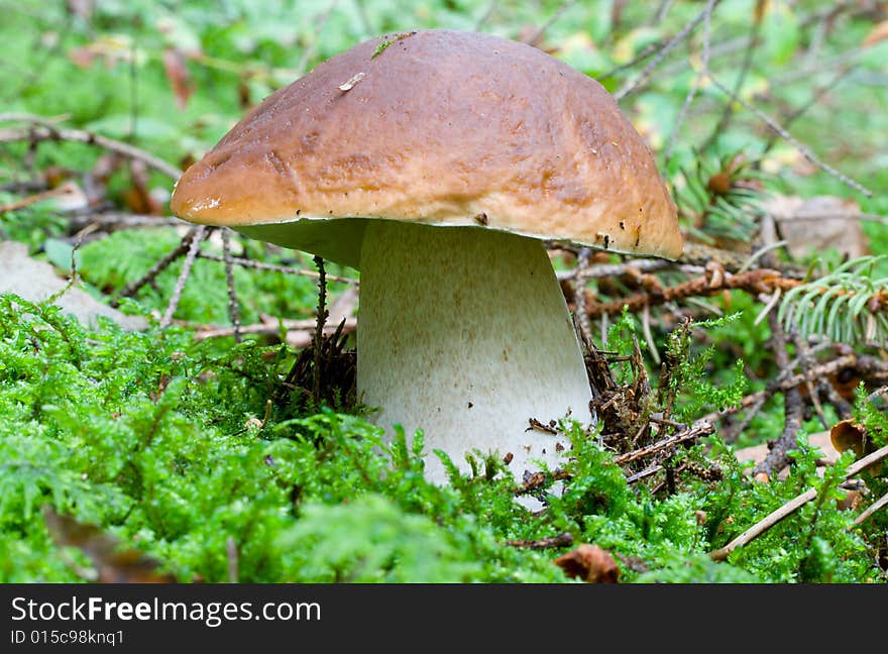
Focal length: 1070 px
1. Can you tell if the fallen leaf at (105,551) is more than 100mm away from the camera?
yes
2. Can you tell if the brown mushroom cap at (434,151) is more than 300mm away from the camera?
no
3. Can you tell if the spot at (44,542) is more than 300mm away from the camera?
no
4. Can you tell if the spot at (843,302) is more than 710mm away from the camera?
no
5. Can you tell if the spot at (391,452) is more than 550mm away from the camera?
no
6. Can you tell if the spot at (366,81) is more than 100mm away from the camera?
yes
